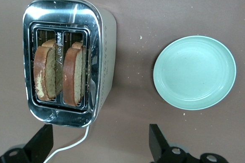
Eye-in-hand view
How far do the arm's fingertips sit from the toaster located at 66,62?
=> around 127 millimetres
